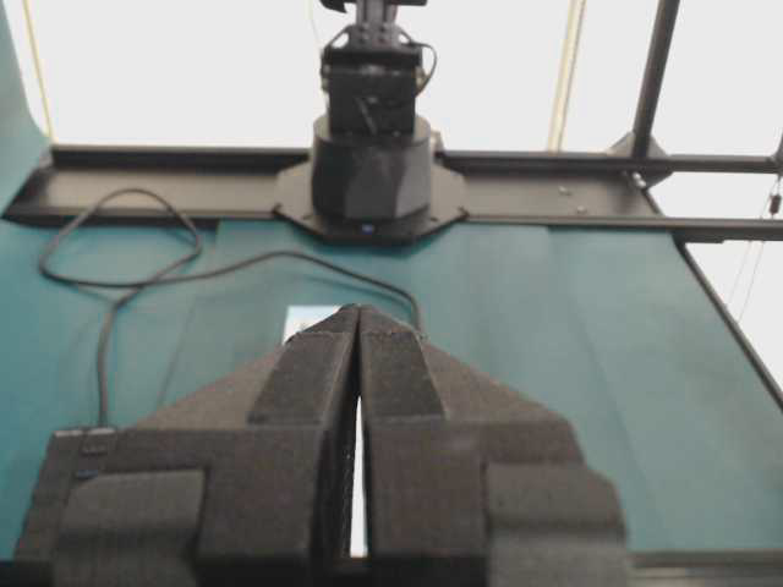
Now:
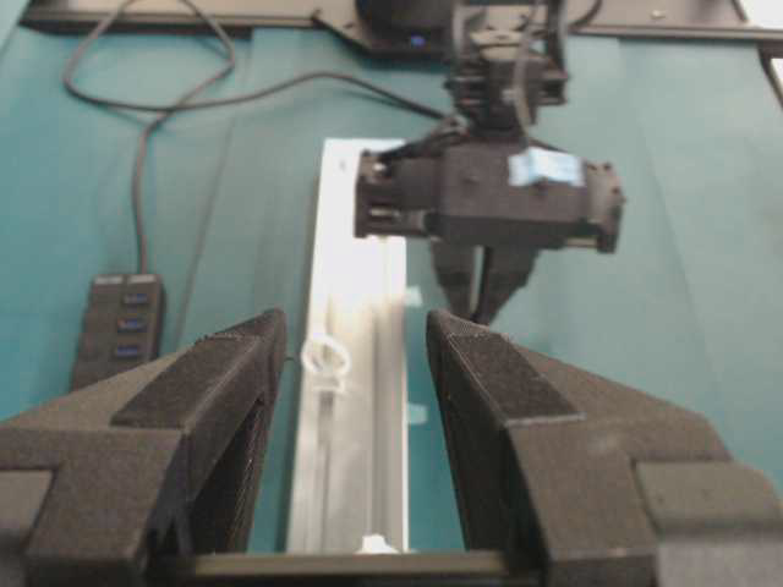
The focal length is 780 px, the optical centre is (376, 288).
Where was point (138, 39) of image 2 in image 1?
[112, 230]
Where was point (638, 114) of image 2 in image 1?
[569, 287]
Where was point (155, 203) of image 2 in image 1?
[119, 367]
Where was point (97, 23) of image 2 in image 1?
[74, 217]
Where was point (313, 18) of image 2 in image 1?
[275, 212]
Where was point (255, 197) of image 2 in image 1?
[215, 360]
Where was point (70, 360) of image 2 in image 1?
[24, 511]
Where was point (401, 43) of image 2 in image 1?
[354, 230]
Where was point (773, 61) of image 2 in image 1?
[687, 245]
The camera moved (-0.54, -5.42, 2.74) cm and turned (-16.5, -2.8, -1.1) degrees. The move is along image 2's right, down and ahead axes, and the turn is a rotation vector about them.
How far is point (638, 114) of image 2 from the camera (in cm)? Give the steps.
In image 1: (569, 287)
Lens distortion: small
Corrected for the turn = (569, 287) rotated by (16.5, 2.8, 1.1) degrees = (622, 59)
Shift in y = 59 − 114 = -55 px
Pixels from centre = 59 − 288 = -229 px
Depth = (focal length × move down − pixels from centre × move ahead) ÷ shift = (780 × (-5.42) − (-229) × 2.74) ÷ (-55) = (-4227.6 − (-627.46)) ÷ (-55) = -3600.14 ÷ (-55) = 65.5 cm
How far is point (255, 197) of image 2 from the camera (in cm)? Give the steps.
In image 1: (215, 360)
Lens distortion: small
Corrected for the turn = (215, 360) rotated by (16.5, 2.8, 1.1) degrees = (253, 131)
Shift in y = 131 − 197 = -66 px
Pixels from centre = 131 − 288 = -157 px
Depth = (focal length × move down − pixels from centre × move ahead) ÷ shift = (780 × (-5.42) − (-157) × 2.74) ÷ (-66) = (-4227.6 − (-430.18)) ÷ (-66) = -3797.42 ÷ (-66) = 57.5 cm
